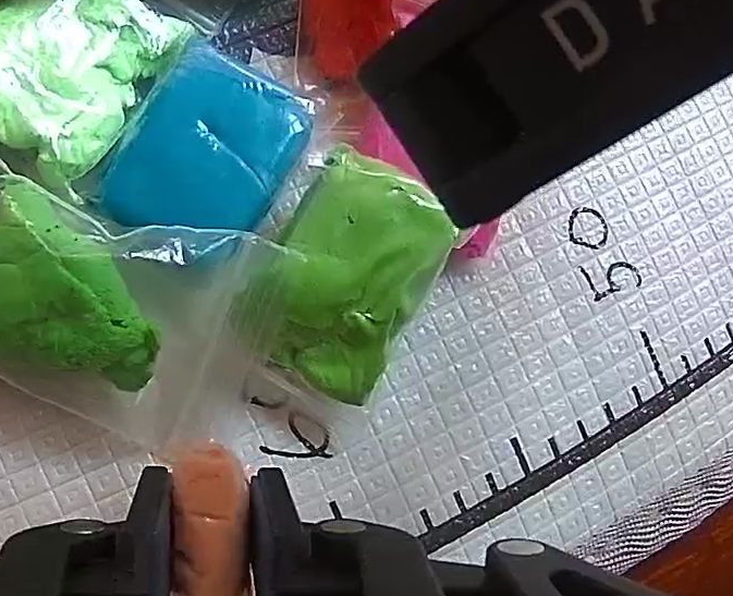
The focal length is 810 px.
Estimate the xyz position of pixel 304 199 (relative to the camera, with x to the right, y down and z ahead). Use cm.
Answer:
(-1.4, -2.2, 18.3)

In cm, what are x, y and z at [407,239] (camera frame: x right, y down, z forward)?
(0.9, -1.3, 18.1)

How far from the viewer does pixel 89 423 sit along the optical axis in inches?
6.98

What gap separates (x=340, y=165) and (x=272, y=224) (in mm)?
21

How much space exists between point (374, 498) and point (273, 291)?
0.06 m

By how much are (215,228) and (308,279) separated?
2.3 cm

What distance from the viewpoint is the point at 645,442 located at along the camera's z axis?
20.7cm

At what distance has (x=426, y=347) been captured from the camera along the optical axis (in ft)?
0.65

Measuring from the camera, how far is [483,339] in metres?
0.20

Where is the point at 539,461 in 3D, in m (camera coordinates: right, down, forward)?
(0.044, 0.040, 0.200)

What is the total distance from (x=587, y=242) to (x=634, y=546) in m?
0.08

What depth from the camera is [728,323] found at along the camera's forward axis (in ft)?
0.72

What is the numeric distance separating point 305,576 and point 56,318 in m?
0.09

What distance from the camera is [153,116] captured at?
174mm

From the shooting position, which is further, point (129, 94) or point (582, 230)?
point (582, 230)

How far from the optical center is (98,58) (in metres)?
0.18

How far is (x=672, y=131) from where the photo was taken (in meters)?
0.22

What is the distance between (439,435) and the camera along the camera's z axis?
19.5cm

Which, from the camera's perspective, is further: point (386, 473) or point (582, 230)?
point (582, 230)

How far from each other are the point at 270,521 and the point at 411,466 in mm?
84
